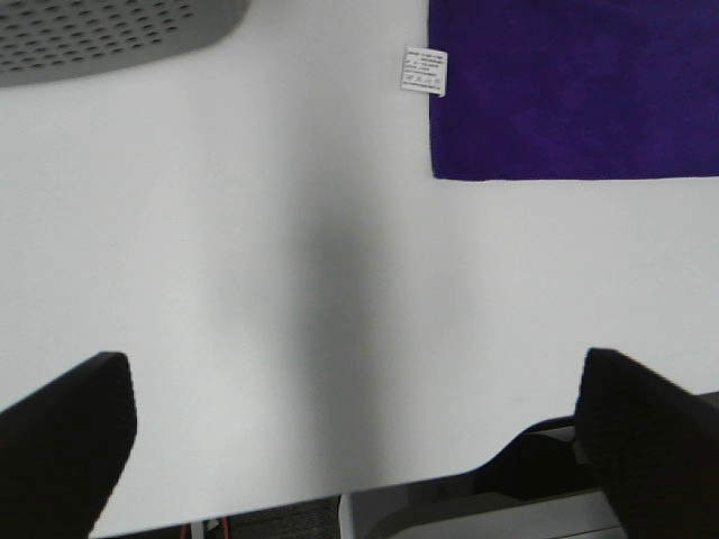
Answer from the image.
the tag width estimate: 2.8 centimeters.
